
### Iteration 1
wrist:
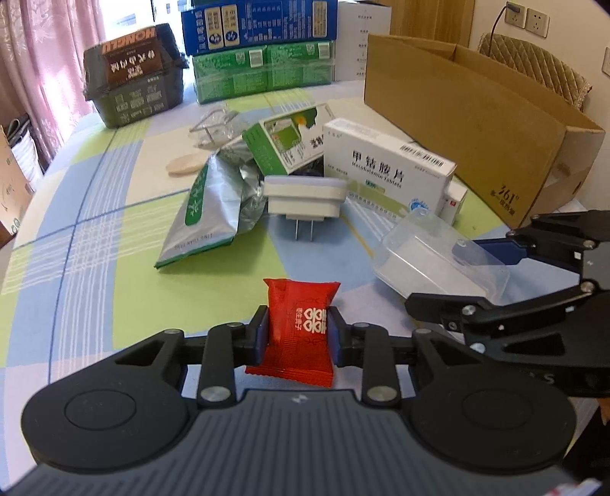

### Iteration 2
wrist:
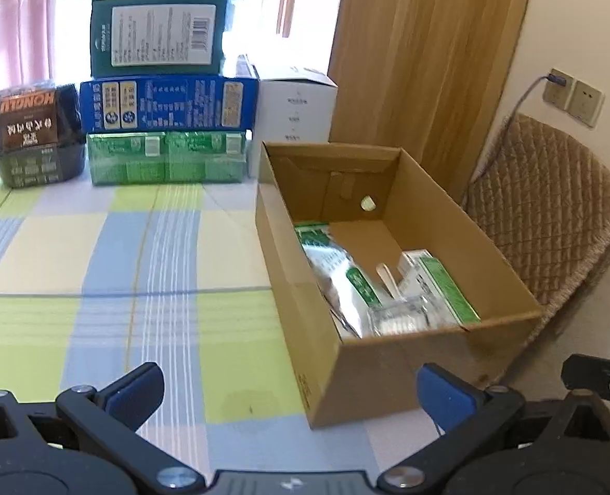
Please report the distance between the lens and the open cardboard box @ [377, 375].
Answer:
I'd say 29 centimeters.
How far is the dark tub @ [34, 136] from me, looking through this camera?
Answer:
Estimated at 50 centimeters.
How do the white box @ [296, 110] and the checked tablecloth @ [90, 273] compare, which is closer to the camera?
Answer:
The closer one is the checked tablecloth.
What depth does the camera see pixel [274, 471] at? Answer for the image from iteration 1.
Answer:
I'd estimate 4 centimeters.
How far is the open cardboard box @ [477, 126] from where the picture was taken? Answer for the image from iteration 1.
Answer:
24 centimeters or so.
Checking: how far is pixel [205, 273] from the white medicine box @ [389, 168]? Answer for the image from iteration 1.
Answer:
Close to 17 centimeters.
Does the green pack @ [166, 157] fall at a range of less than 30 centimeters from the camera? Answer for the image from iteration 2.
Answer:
No.
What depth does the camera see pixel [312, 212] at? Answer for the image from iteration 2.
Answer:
It's 59 centimeters away.
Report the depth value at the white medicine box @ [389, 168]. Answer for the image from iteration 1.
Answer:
22 centimeters.
